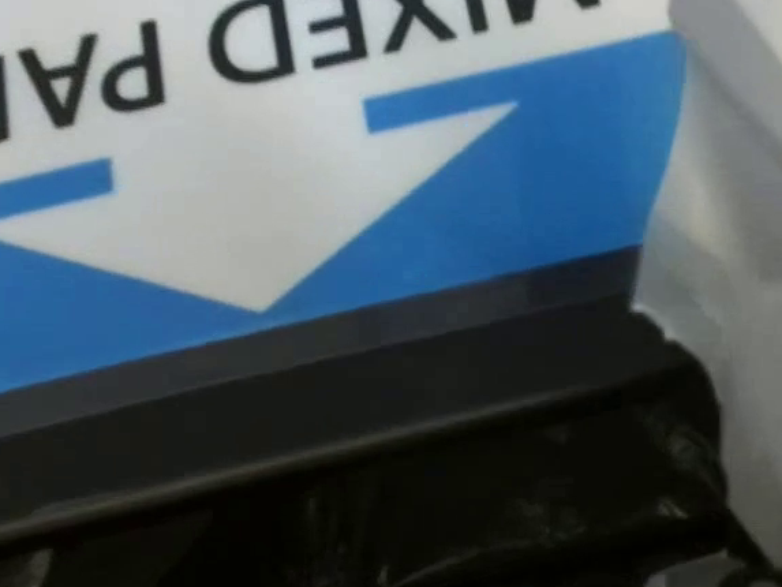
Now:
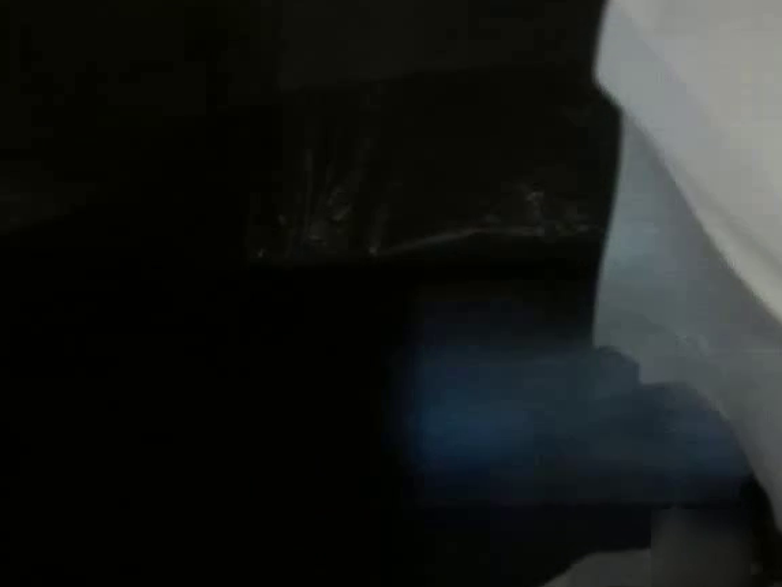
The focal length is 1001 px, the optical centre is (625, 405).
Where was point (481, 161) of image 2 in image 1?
[475, 487]
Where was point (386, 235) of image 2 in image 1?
[394, 570]
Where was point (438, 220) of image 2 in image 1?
[442, 547]
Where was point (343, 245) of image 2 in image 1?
[353, 586]
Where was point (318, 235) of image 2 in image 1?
[328, 582]
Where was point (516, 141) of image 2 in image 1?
[505, 463]
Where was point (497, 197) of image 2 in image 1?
[495, 516]
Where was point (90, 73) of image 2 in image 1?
hidden
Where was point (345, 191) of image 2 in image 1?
[350, 536]
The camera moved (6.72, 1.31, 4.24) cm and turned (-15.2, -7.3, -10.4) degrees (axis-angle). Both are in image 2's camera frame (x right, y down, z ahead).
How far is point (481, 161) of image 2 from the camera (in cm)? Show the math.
Same point in image 1: (475, 487)
Lens distortion: small
Without the rotation = (475, 487) rotated by (15.2, 7.3, 10.4) degrees = (614, 204)
Parallax in x = 614 − 481 = 133 px
Pixels from centre = 614 − 625 = -11 px
Depth = (focal length × move right − pixels from centre × move ahead) / parallax = (1001 × 6.72 − (-11) × 4.24) / 133 = (6726.72 − (-46.64)) / 133 = 6773.36 / 133 = 50.9 cm
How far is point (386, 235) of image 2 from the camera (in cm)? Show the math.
Same point in image 1: (394, 570)
Lens distortion: small
Without the rotation = (394, 570) rotated by (15.2, 7.3, 10.4) degrees = (524, 271)
Parallax in x = 524 − 386 = 138 px
Pixels from centre = 524 − 625 = -101 px
Depth = (focal length × move right − pixels from centre × move ahead) / parallax = (1001 × 6.72 − (-101) × 4.24) / 138 = (6726.72 − (-428.24)) / 138 = 7154.96 / 138 = 51.8 cm
